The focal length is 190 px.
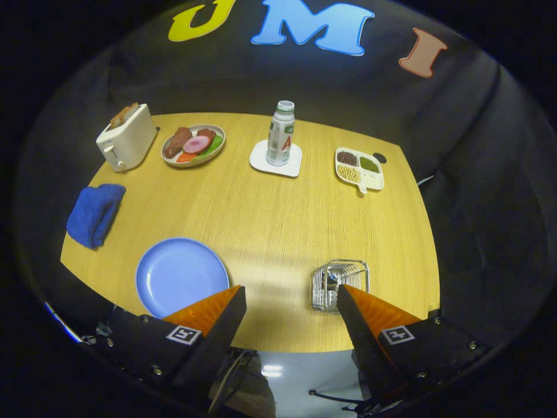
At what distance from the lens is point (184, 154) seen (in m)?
0.480

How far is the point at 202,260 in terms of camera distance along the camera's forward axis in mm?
330

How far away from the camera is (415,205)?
465mm

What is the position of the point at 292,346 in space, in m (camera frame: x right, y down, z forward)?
(0.017, 0.287, 0.258)

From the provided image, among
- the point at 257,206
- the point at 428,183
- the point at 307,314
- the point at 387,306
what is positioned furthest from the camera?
the point at 428,183

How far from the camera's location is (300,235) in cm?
38.9

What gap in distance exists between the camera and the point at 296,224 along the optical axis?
1.323 feet

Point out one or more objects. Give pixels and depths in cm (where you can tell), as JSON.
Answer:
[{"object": "blue cloth", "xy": [94, 213]}, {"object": "wooden table", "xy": [274, 220], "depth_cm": 40.2}, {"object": "wire cutlery holder", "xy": [335, 282]}, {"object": "blue plate", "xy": [181, 276], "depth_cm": 31.1}, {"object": "white coaster", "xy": [260, 159], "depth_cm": 49.9}, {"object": "white toaster", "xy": [126, 139]}]

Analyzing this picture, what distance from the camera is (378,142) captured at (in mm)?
625

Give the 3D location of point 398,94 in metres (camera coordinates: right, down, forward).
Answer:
(0.375, -0.439, 0.412)

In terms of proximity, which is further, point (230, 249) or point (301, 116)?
point (301, 116)

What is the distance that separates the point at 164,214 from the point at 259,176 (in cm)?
25.5

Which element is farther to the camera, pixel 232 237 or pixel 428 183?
pixel 428 183

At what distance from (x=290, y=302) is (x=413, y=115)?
0.752 m

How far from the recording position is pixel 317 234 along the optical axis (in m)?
0.393

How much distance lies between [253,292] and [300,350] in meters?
0.160

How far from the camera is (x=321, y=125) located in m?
0.640

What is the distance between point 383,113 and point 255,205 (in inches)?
22.24
